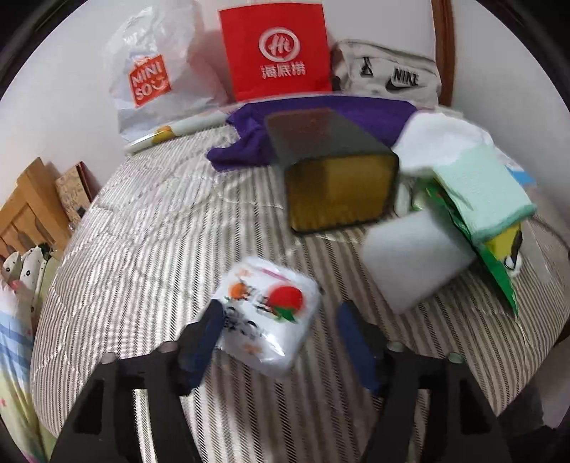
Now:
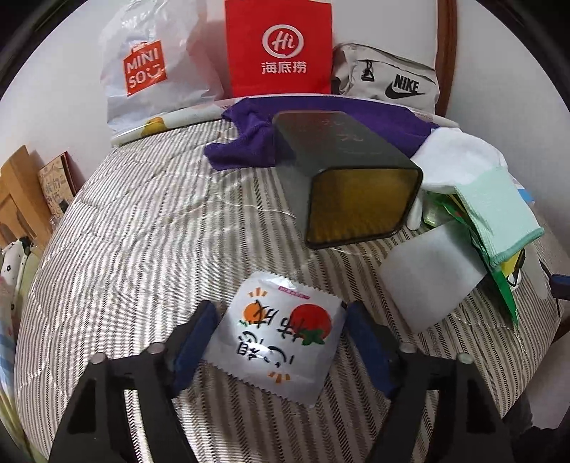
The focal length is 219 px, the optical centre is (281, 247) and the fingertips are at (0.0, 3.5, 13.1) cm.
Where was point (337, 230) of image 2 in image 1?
[323, 219]
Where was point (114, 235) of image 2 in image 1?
[127, 234]
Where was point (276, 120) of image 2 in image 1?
[267, 122]
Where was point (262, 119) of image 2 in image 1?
[259, 122]
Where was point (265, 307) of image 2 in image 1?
[249, 286]
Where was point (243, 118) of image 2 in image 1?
[242, 122]
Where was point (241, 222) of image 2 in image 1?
[237, 216]
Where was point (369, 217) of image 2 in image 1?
[354, 205]
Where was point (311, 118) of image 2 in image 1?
[300, 117]
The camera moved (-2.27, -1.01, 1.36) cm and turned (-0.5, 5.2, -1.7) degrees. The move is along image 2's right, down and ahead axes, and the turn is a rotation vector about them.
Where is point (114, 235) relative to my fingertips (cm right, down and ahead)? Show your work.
In image 1: (127, 234)
Lens distortion: too large to triangulate
Depth ≈ 16.6 cm
Right of the camera ≈ -16.1 cm
Down from the camera ≈ -1.1 cm
Offset = (right, down, depth) − fingertips = (-16.1, -1.1, 16.6) − (0.0, 3.5, 13.1) = (-16.1, -4.6, 3.5) cm
Between the fingers? no
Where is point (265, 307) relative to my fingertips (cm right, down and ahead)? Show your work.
In image 1: (249, 286)
Lens distortion: small
Corrected for the turn = (249, 286) rotated by (0.5, -5.2, 1.7) degrees = (227, 283)
Shift in x = 227 − 265 = -38 px
Pixels from centre = 227 − 281 = -54 px
Depth = (focal length × move right − pixels from centre × move ahead) / shift = (219 × (-2.27) − (-54) × 1.36) / (-38) = (-497.13 − (-73.44)) / (-38) = -423.69 / (-38) = 11.1 cm
Right of the camera = (x − centre x) × depth / focal length = (265 − 281) × 11.1 / 219 = -0.8 cm
Down from the camera = (y − centre y) × depth / focal length = (307 − 247) × 11.1 / 219 = 3.0 cm
Offset = (right, down, depth) − fingertips = (-0.8, 3.0, 11.1) − (0.0, 3.5, 13.1) = (-0.8, -0.5, -2.0) cm
Between the fingers? yes
